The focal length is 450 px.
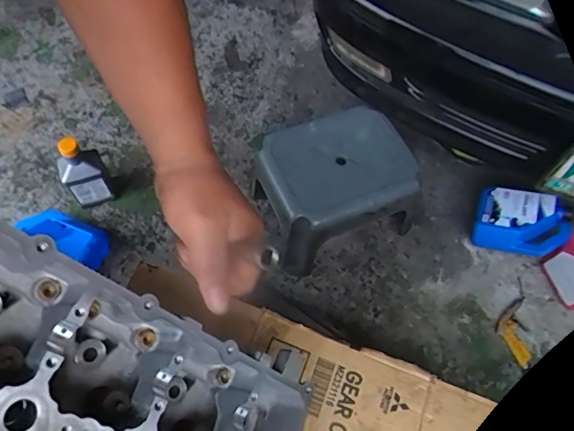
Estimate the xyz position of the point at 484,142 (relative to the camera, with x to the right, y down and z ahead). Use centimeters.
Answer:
(42.8, -15.9, 98.6)

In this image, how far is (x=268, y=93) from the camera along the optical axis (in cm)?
137.4

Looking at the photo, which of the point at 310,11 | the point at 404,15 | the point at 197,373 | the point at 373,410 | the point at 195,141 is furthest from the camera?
the point at 310,11

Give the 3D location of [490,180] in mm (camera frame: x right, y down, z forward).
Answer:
(537, -93, 1197)

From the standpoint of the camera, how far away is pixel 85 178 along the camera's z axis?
1082 mm

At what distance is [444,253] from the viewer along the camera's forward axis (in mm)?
1158

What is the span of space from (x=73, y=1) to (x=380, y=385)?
21.47 inches

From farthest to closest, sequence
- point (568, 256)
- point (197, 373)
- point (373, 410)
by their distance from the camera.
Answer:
1. point (568, 256)
2. point (373, 410)
3. point (197, 373)

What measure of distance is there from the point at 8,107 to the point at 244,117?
0.673 meters

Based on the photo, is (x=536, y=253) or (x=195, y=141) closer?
(x=195, y=141)

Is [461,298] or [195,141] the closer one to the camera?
[195,141]

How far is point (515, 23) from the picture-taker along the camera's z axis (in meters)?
0.811

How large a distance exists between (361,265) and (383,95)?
16.19 inches

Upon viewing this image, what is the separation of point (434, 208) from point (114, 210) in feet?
2.758

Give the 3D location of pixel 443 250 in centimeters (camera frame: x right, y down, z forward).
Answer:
(40.4, 9.1, 117.1)

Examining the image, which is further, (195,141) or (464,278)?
(464,278)

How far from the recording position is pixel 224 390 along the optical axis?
46.7 centimetres

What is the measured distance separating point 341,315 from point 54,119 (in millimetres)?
952

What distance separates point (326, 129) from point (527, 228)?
52.7cm

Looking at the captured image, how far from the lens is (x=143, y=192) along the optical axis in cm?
118.3

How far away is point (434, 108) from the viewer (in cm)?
96.6

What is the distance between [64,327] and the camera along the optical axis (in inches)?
13.39

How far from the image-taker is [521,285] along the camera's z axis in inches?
44.13
